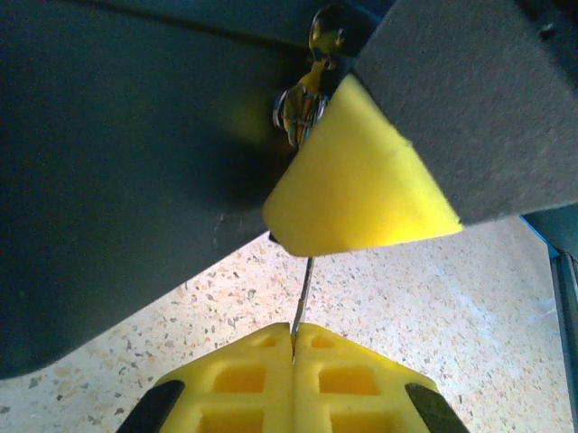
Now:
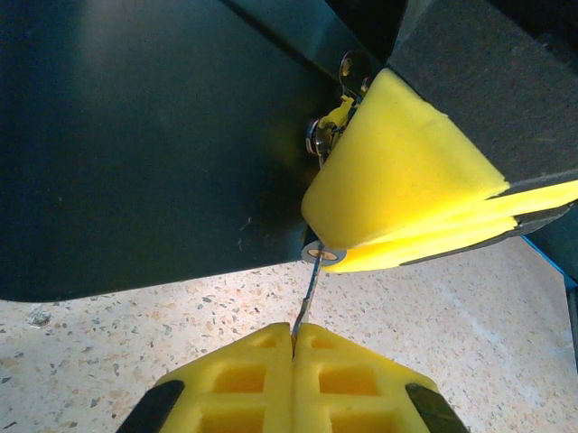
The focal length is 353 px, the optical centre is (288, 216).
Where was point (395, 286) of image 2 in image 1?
[386, 252]
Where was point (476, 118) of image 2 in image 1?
moved
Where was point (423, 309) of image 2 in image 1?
[414, 276]
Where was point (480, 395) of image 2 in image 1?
[470, 363]
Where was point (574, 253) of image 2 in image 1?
[559, 223]
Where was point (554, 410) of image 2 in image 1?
[540, 376]
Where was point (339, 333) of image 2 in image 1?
[327, 300]
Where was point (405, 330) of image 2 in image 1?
[396, 297]
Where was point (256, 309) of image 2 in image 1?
[236, 274]
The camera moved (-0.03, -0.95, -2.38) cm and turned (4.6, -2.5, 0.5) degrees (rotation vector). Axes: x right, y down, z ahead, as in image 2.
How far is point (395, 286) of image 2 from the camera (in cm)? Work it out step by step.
In image 1: (386, 252)
Lens distortion: small
Corrected for the turn = (386, 252) rotated by (-4.6, 2.5, -0.5) degrees = (404, 281)
Disparity in x = 404 − 395 = 9 px, too small to triangulate
Depth by eye ≈ 28.7 cm
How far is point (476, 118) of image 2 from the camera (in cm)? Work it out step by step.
In image 1: it moved, so can't triangulate
Depth by eye ≈ 6.2 cm
